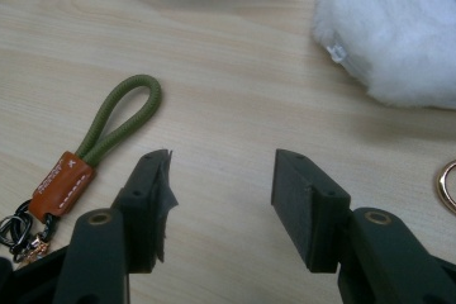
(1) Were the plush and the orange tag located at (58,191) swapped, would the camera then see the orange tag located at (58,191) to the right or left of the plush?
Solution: Right
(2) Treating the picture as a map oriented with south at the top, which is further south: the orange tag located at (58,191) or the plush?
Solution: The plush
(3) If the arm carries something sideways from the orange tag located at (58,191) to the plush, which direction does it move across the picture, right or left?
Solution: Right
